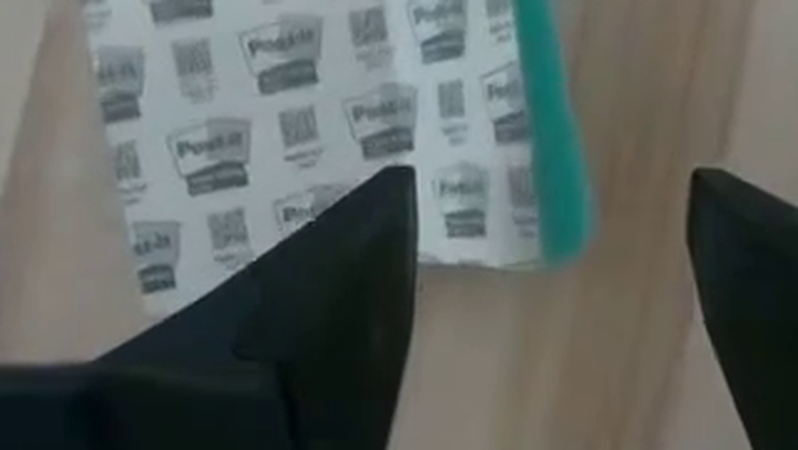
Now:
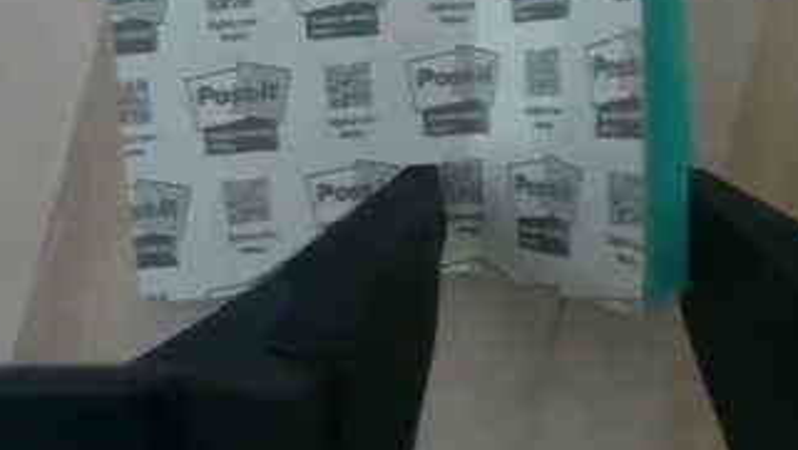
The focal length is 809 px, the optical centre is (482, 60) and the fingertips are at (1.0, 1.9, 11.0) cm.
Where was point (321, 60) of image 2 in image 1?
[275, 109]
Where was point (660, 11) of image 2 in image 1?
[531, 45]
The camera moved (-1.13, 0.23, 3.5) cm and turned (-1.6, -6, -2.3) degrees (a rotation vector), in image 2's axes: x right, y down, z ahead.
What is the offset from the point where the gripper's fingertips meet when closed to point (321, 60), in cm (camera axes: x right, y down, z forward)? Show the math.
Same point in image 1: (275, 109)
Lens distortion: too large to triangulate
Depth by eye ≈ 10.6 cm
Right of the camera = (x - centre x) · depth / focal length = (321 - 482) · 10.6 / 809 = -2.1 cm
Down from the camera = (y - centre y) · depth / focal length = (60 - 60) · 10.6 / 809 = 0.0 cm
Offset = (right, down, depth) - fingertips = (-2.1, 0.0, 10.6) - (1.0, 1.9, 11.0) = (-3.1, -1.9, -0.4) cm
Between the fingers? no
